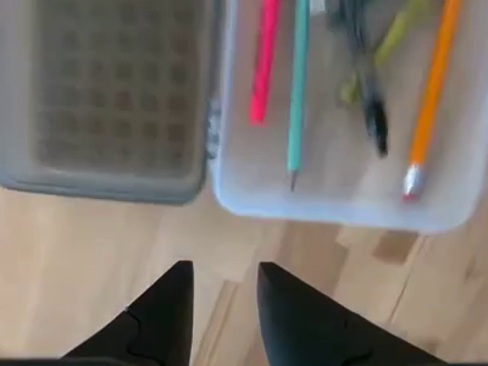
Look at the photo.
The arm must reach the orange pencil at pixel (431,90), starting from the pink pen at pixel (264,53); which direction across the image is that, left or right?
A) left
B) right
B) right
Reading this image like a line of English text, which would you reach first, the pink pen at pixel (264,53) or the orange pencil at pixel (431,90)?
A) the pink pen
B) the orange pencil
A) the pink pen
